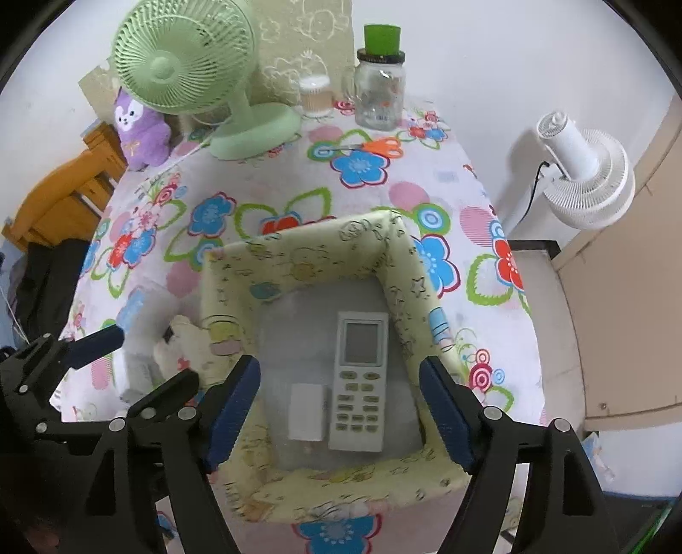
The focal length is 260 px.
Is it the case that the spot at pixel <250, 155> lies farther from the camera than the small white box at <306, 411>? Answer yes or no.
Yes
Can you tell me whether the spot at pixel <397, 197> or the pale yellow cartoon-print fabric bin at <307, 264> is closer to the camera?
The pale yellow cartoon-print fabric bin at <307, 264>
what's the real distance the white remote control at <360, 379> to the pale yellow cartoon-print fabric bin at <307, 264>
In cm, please. A rough figure will do.
10 centimetres
What distance separates the white remote control at <360, 379> from the camera, in cm? A rough figure will do.
21 centimetres
The spot at pixel <397, 197> from the small white box at <306, 411>, distance, in cm? A rough figure will do.
27 centimetres
From where this photo was taken, how far away is the spot at pixel <250, 90>, in cm? A rough figure will do.
39 centimetres
Camera distance of the spot at pixel <192, 155>, in cm? A rough figure will do.
40 centimetres
From the camera, how far is the spot at pixel <151, 184>, in cm? A rough figure will do.
38 centimetres
